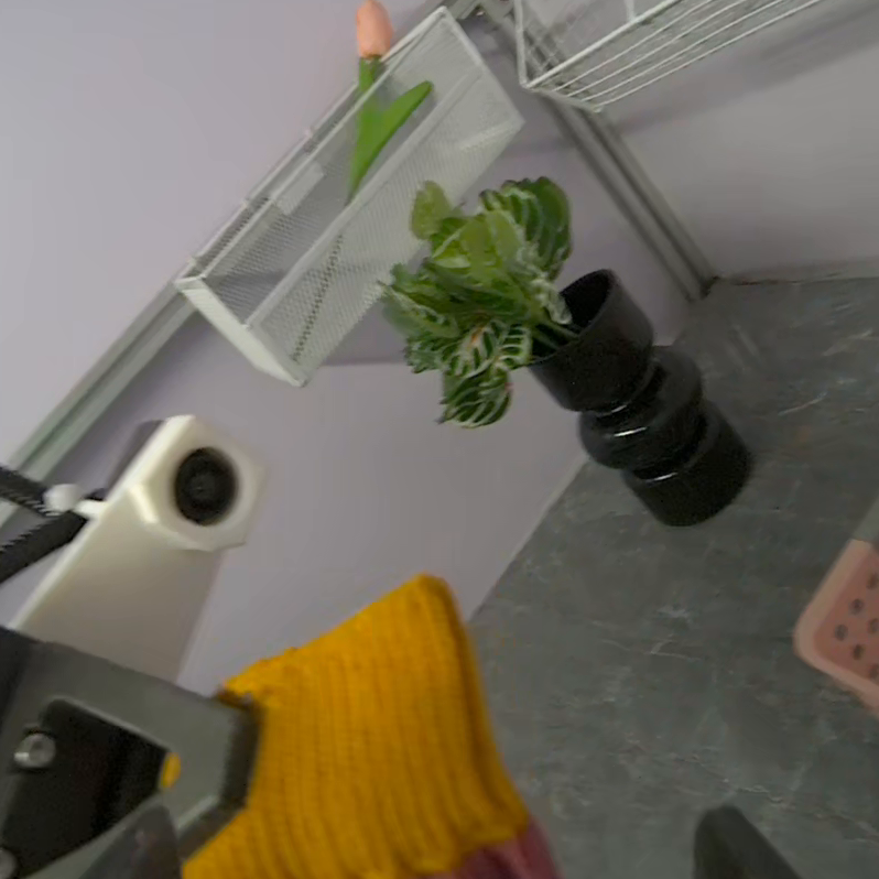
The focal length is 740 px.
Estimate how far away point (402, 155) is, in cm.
52.5
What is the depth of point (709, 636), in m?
0.496
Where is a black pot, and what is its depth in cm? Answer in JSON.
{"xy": [657, 432], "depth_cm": 53.1}
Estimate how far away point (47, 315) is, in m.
0.585
